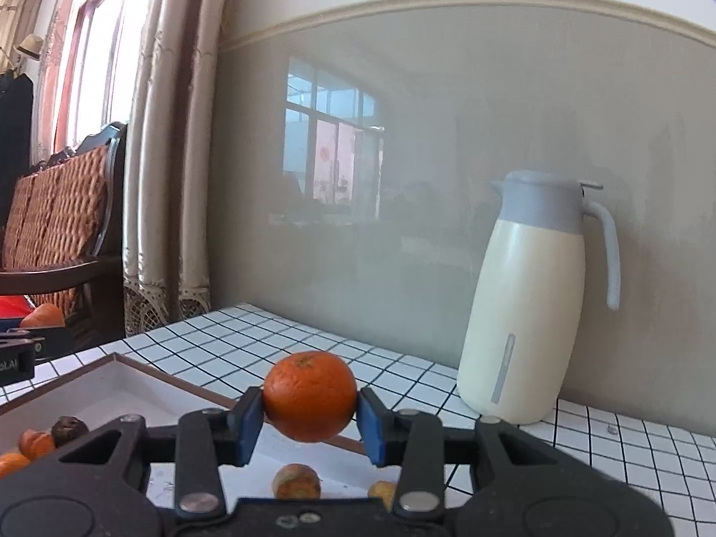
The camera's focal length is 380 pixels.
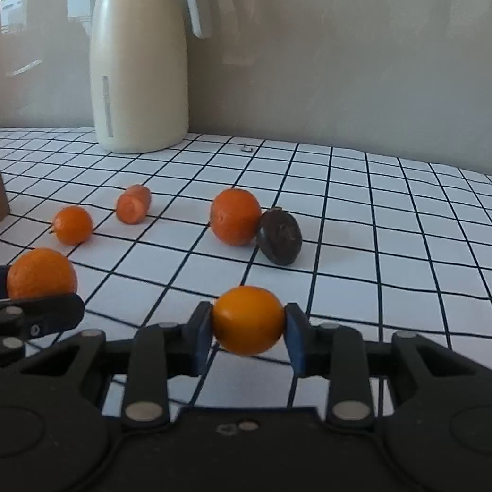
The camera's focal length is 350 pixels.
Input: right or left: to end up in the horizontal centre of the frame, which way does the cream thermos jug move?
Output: Right.
